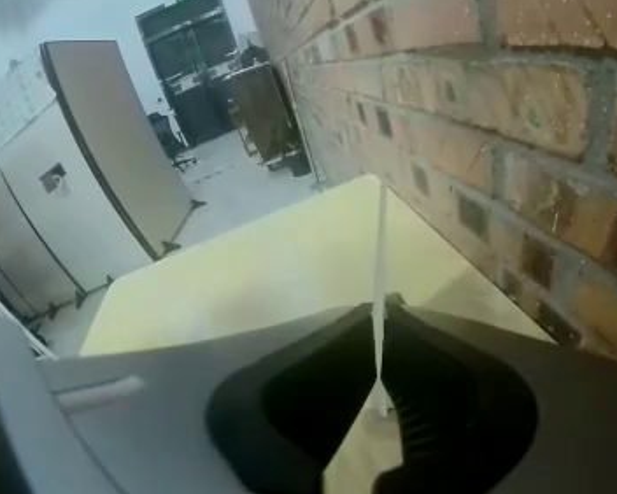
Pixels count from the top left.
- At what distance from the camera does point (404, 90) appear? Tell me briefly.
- The distance from the camera to point (404, 90) is 8.8 inches.
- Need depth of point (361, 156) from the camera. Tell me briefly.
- Point (361, 156) lies at roughly 21.1 inches from the camera.
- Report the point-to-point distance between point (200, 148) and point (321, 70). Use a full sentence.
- Measured point to point, point (200, 148) and point (321, 70) are 205.7 inches apart.
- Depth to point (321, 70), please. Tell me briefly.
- The distance between the lens and point (321, 70) is 21.5 inches.
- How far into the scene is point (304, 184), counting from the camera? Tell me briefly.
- The photo places point (304, 184) at a depth of 95.4 inches.
